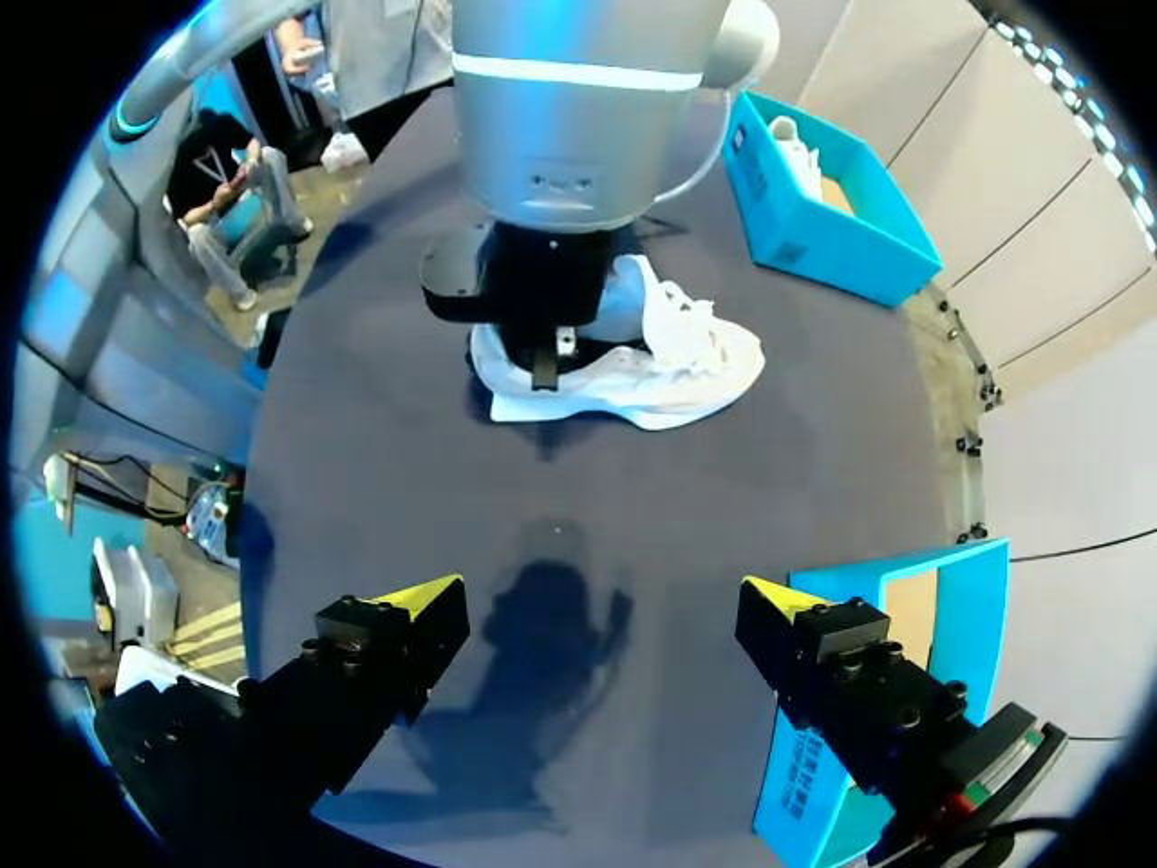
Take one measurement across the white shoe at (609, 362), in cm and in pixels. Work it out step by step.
True span ≈ 23.0 cm
Edges: (490, 416), (713, 316)
Apparent span = sqrt((713 - 490)^2 + (416 - 316)^2) = 244 px
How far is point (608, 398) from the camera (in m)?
0.325
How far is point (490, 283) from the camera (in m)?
0.191
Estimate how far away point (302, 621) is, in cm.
28.5
